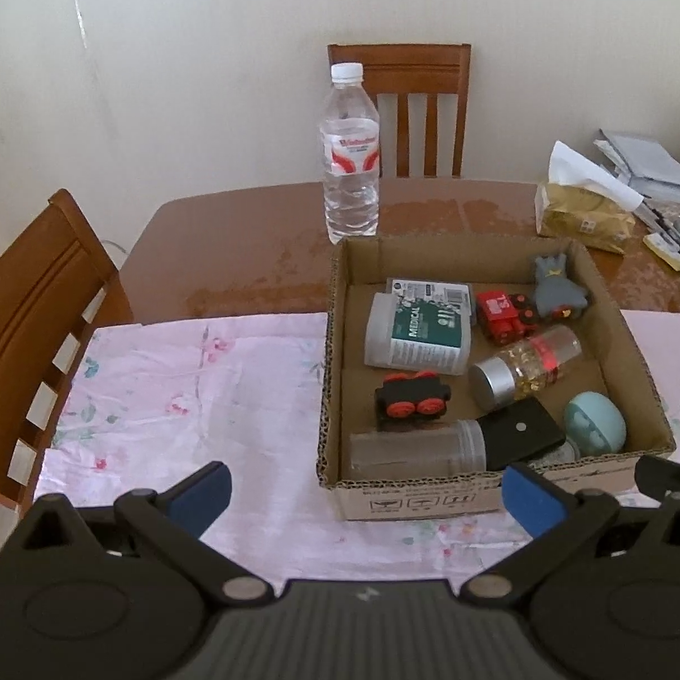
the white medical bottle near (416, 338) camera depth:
32.0 centimetres
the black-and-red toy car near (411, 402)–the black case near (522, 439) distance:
9.2 centimetres
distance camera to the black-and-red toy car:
28.3 centimetres
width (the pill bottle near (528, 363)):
4.2 centimetres
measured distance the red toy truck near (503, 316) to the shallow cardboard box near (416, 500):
19.0 centimetres
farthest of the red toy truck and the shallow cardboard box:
The red toy truck
